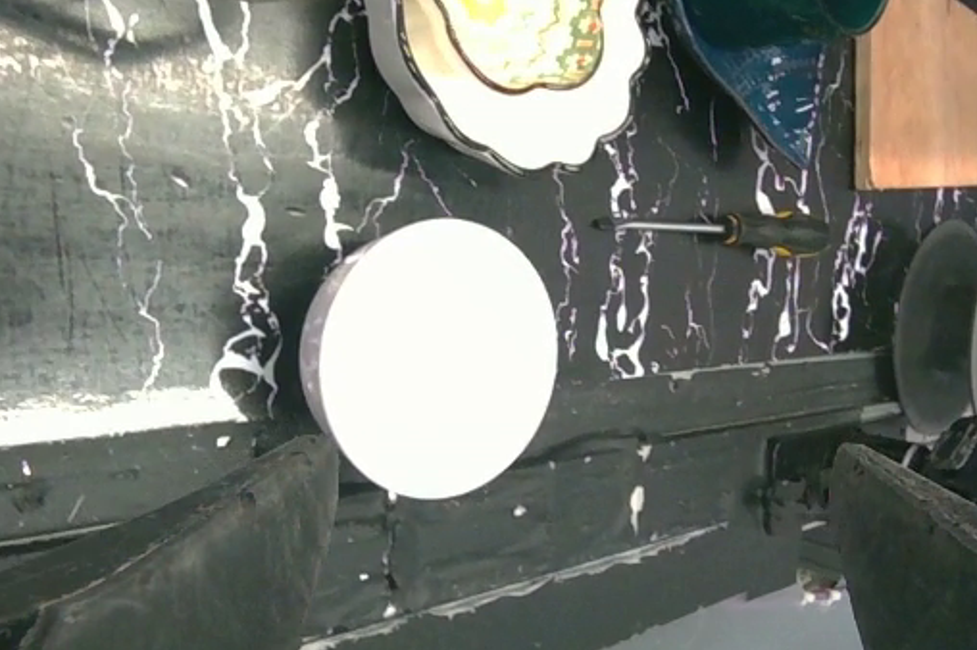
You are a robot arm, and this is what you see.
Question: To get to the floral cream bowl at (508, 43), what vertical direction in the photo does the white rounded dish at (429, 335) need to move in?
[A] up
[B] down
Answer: A

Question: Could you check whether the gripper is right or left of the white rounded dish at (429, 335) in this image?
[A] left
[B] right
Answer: B

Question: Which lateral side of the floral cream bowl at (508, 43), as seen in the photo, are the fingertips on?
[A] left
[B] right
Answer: B

